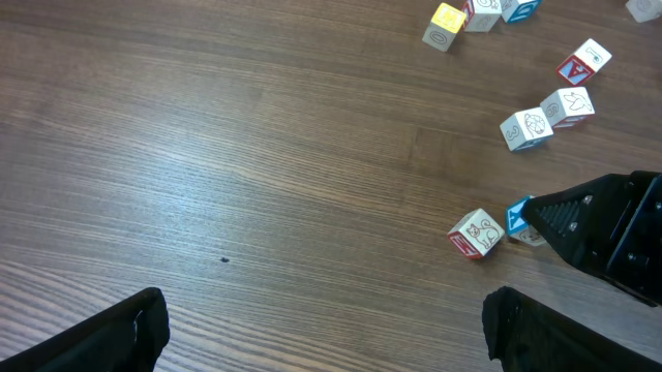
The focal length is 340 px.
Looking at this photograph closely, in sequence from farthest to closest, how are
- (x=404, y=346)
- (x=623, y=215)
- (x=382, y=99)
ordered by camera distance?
(x=382, y=99)
(x=404, y=346)
(x=623, y=215)

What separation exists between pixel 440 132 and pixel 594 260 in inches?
7.15

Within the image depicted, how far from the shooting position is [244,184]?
319mm

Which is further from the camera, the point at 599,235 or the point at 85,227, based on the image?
the point at 85,227

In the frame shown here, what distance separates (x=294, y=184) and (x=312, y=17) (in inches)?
7.75

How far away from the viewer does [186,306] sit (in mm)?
288

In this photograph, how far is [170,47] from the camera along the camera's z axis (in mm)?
357

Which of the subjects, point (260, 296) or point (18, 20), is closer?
point (260, 296)

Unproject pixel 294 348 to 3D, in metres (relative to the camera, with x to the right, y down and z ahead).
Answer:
(-0.031, 0.137, 0.283)

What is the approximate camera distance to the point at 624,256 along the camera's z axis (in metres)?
0.190

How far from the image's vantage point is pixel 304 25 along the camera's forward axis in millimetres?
372

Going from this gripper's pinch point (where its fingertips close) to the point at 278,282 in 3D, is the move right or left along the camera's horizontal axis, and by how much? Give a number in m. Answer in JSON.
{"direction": "left", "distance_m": 0.045}

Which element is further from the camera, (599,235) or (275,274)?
(275,274)

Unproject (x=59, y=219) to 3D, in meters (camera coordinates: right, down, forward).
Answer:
(-0.247, 0.030, 0.302)

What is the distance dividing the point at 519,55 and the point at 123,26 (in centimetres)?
43.9

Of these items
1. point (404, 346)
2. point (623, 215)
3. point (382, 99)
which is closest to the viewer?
point (623, 215)

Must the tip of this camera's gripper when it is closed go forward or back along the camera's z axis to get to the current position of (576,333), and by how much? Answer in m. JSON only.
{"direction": "back", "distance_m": 0.029}

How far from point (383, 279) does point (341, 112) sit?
0.169m

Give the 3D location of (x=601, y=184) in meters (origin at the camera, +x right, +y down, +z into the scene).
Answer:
(0.173, -0.002, 0.212)

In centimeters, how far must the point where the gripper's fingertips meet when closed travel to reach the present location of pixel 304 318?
21.1

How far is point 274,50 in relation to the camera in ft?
1.185

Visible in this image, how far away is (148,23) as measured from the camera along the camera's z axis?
0.364 meters

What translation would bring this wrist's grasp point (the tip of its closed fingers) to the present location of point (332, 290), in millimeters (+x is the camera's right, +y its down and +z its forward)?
(2, 58, 201)

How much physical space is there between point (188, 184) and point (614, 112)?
452 mm

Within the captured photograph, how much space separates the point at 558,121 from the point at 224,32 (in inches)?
14.16

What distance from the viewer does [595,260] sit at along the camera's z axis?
0.199m

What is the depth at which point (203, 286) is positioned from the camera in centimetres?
29.2
